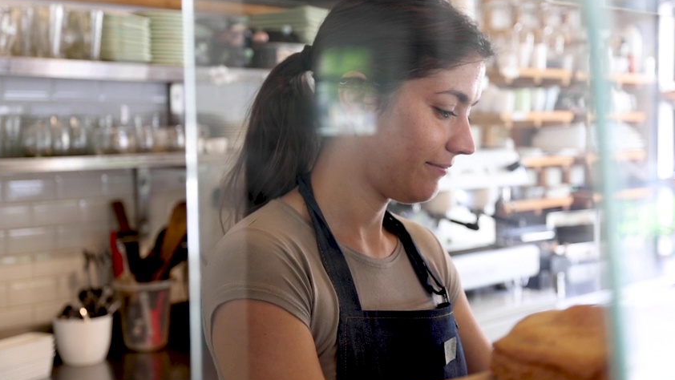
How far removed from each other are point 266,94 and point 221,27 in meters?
0.07

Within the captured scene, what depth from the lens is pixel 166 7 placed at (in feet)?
10.6

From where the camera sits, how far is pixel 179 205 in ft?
9.86

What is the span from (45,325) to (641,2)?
2784 mm

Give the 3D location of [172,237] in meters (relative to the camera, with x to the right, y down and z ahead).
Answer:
(-0.57, 0.17, 2.96)

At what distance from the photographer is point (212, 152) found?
659mm

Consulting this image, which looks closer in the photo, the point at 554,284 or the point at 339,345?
the point at 554,284

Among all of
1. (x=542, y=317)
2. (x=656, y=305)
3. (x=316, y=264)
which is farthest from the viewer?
(x=316, y=264)

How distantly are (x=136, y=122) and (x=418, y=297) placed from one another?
2126 mm

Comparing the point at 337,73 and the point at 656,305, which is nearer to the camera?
the point at 656,305

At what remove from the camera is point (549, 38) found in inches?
24.9

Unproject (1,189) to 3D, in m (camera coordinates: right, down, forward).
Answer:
(-1.12, 0.00, 2.87)

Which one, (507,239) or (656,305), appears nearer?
(656,305)

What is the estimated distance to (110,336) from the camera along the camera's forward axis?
2.73m

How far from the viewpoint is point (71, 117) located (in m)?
2.62

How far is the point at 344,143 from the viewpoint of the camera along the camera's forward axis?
2.16 feet

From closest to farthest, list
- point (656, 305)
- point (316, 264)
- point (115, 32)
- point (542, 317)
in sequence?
point (656, 305), point (542, 317), point (316, 264), point (115, 32)

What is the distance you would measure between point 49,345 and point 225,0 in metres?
2.13

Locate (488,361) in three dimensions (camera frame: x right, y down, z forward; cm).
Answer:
(11, 12, 58)

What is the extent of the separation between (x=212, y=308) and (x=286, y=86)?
18cm

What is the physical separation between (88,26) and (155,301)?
35.2 inches

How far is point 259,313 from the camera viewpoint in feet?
2.11

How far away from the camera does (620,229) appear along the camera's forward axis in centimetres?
41
